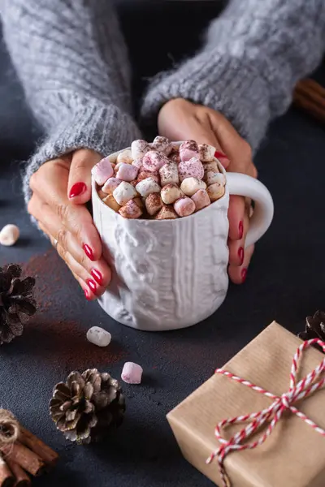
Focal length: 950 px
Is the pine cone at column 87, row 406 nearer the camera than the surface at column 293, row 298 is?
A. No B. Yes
B. Yes
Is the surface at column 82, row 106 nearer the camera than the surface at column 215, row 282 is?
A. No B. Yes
A. No
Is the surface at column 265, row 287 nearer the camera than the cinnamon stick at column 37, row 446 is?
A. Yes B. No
B. No
